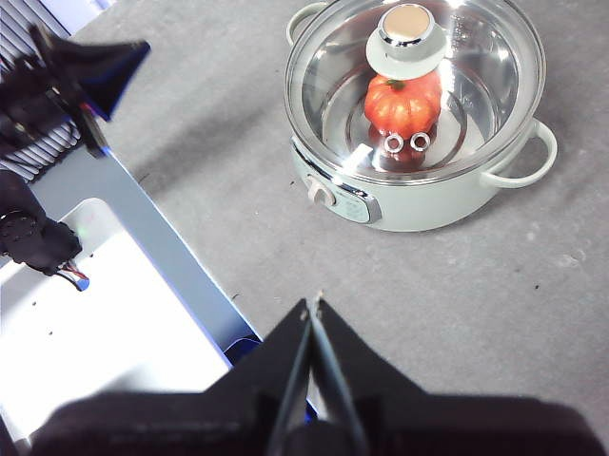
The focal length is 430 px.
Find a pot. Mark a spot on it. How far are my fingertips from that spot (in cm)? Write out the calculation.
Where the fingertips would meet: pixel (311, 309), depth: about 13.4 cm
Pot: pixel (433, 202), depth: about 39.9 cm
Forward = object depth - fingertip depth = 39.9 - 13.4 = 26.5 cm
Right of the fingertips: about 11.3 cm
Down from the fingertips: about -4.8 cm
Total distance = sqrt(forward^2 + right^2 + down^2) = sqrt(26.5^2 + 11.3^2 + (-4.8)^2) = 29.2 cm
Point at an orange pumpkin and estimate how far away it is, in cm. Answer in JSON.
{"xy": [402, 103], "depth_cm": 42.5}
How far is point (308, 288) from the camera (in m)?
0.49
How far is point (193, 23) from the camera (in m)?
0.68
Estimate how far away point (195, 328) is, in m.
0.50
